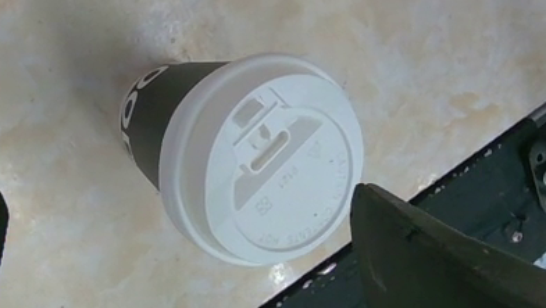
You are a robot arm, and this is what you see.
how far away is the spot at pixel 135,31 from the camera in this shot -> approximately 12.5 in
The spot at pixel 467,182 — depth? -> approximately 18.8 in
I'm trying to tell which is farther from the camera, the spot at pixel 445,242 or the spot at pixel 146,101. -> the spot at pixel 146,101
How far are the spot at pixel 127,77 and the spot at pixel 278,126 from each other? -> approximately 4.9 in
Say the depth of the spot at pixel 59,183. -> approximately 12.3 in
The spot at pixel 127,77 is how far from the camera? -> approximately 12.6 in
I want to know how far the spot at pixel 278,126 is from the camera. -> approximately 9.2 in
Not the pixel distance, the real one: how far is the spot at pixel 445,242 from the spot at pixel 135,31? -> approximately 9.6 in
